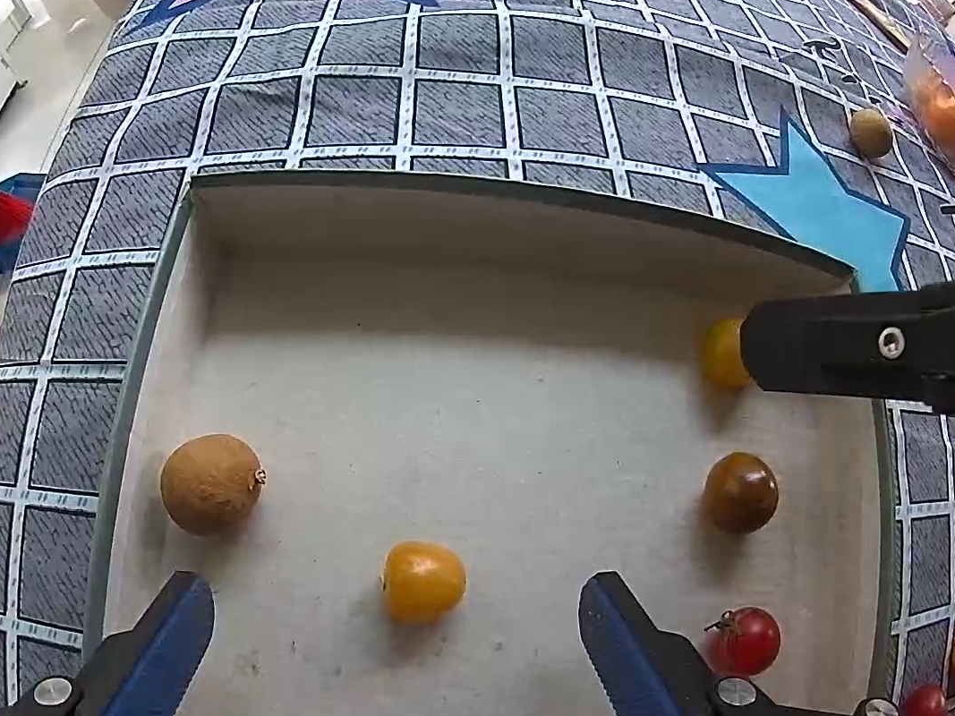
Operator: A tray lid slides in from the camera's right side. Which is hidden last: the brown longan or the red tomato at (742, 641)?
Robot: the brown longan
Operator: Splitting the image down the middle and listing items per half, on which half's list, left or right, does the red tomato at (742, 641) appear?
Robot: right
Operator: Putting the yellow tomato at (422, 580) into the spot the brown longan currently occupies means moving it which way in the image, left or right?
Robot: left
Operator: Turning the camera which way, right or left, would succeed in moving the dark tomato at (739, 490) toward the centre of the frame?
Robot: right
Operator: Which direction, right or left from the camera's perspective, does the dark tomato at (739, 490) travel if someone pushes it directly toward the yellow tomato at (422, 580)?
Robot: left
